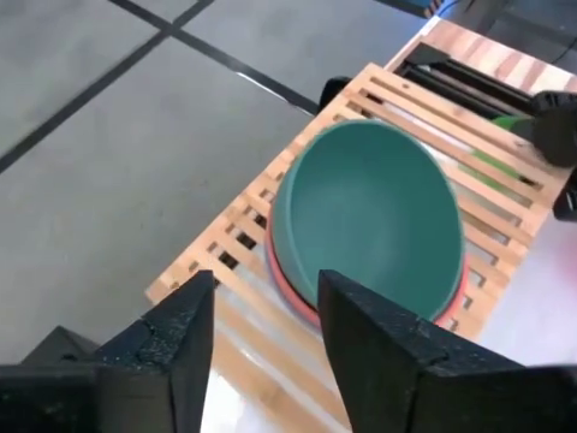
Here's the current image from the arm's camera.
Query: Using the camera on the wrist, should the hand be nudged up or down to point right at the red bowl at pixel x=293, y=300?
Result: It has to go down to point at the red bowl at pixel x=293, y=300.
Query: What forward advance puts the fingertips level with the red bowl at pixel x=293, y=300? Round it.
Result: Approx. 0.13 meters.
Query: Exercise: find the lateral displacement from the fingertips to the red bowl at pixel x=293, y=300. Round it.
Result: 0.03 meters right or so.
